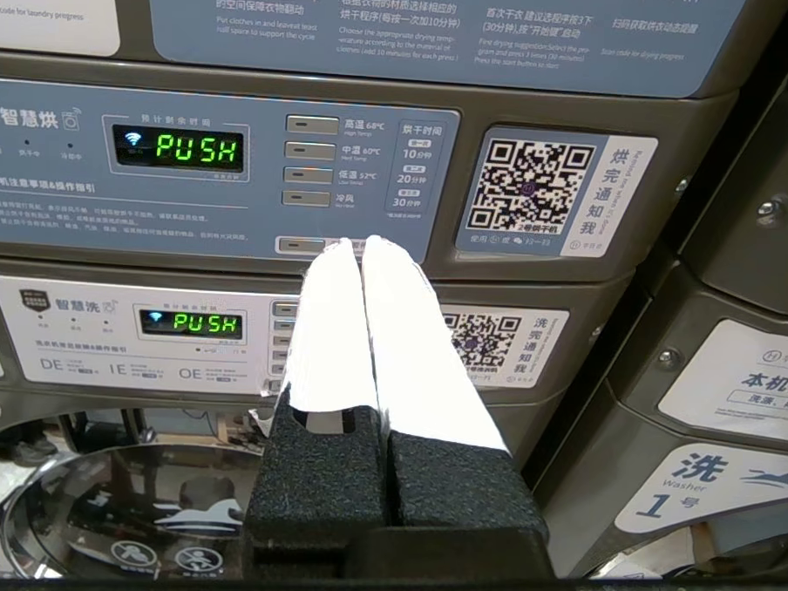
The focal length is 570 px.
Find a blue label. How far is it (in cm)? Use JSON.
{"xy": [579, 27], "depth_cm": 27.4}
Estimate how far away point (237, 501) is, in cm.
59.3
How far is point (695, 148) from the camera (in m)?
0.331
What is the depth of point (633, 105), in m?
0.304
